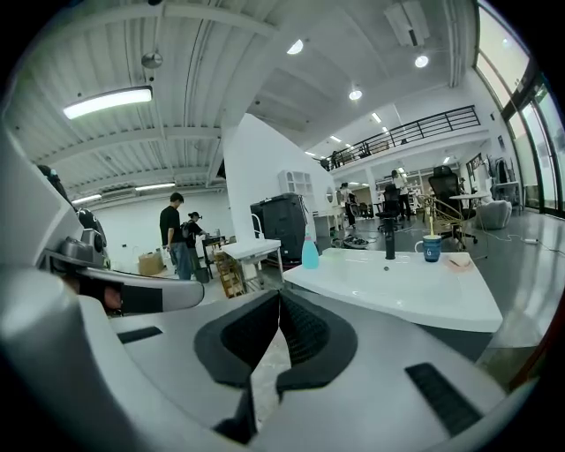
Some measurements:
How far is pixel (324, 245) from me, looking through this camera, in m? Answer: around 2.573 m
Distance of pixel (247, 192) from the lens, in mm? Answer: around 1858 mm
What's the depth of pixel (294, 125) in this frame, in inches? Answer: around 246.4 in
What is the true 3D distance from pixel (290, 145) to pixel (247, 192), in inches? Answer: around 103.6 in
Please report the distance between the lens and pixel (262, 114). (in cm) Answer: around 501.2 cm
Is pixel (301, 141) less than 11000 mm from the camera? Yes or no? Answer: yes
